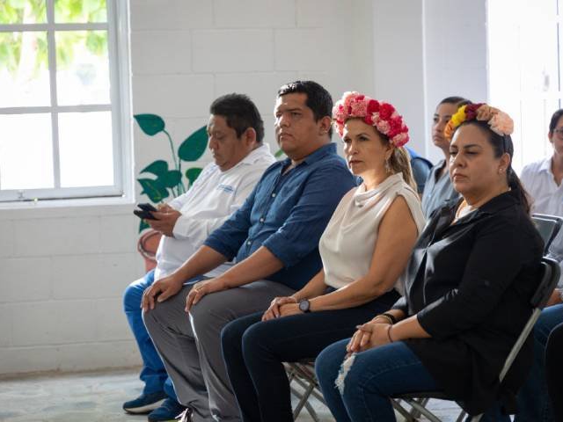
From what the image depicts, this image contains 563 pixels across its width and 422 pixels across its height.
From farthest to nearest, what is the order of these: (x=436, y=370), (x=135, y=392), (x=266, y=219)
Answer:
(x=135, y=392)
(x=266, y=219)
(x=436, y=370)

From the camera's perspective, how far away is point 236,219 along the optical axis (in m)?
7.76

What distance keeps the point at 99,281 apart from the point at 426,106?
6.51 feet

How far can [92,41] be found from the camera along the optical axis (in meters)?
10.8

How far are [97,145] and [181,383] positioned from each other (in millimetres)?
3370

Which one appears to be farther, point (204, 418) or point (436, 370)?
point (204, 418)

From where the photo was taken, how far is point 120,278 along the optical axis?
415 inches

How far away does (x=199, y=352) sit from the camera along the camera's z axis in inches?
286

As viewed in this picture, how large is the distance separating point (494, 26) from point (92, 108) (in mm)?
2241

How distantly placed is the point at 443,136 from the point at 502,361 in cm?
383

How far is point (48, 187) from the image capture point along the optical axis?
10817mm

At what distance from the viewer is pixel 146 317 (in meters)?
7.79

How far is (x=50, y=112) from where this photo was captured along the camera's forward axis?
10801 mm

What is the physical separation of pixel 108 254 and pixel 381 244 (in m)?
4.66

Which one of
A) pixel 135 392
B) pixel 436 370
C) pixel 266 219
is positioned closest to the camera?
pixel 436 370

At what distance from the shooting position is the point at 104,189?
1085 cm

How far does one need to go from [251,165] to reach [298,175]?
1.09 meters

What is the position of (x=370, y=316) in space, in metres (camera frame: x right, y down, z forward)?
(0.28, 0.33, 6.14)

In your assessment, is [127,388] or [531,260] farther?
[127,388]

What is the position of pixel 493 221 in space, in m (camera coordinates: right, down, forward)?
(0.56, 0.03, 5.15)

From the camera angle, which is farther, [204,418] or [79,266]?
[79,266]

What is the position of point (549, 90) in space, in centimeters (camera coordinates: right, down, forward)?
(135, -61, 991)

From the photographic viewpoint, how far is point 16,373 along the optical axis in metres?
10.5
